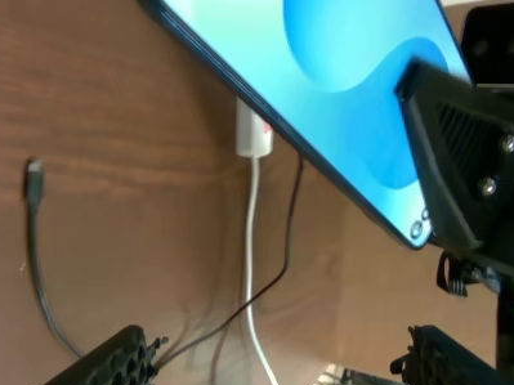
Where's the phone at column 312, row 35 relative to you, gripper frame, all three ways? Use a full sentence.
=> Using the gripper's own axes, the move from the fingertips to the phone at column 312, row 35 is 1.0 centimetres to the right, 6.3 centimetres up and 5.1 centimetres forward.
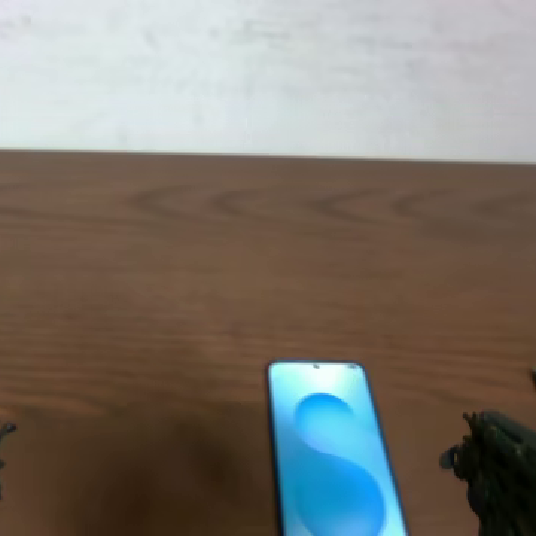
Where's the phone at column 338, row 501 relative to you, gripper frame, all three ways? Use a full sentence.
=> Using the gripper's own axes, the move from the fingertips to the phone at column 338, row 501 is 6.9 centimetres to the right, 18.4 centimetres down and 13.0 centimetres forward.
